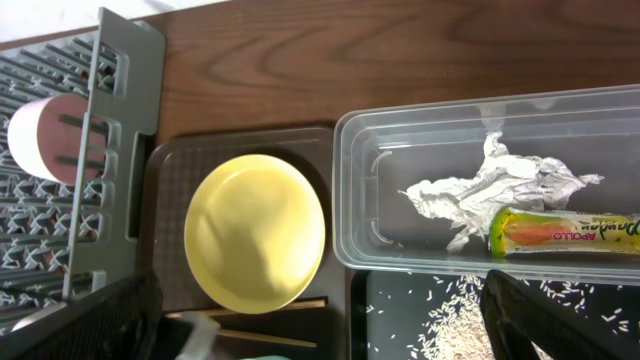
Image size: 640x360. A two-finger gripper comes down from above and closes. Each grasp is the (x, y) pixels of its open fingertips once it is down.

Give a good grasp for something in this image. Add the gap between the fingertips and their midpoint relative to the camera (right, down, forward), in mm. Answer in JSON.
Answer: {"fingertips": [[256, 179], [257, 149]], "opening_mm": 39, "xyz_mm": [-76, -18, 411]}

